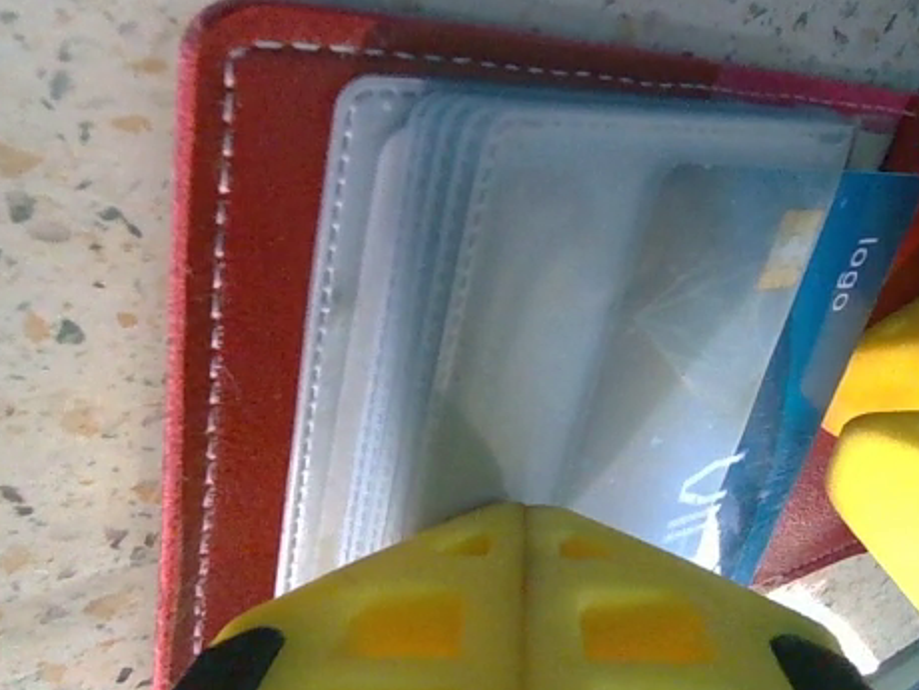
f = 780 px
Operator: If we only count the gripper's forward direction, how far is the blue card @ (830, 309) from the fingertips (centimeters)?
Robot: around 2.8 centimeters
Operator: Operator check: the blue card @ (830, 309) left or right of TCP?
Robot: right
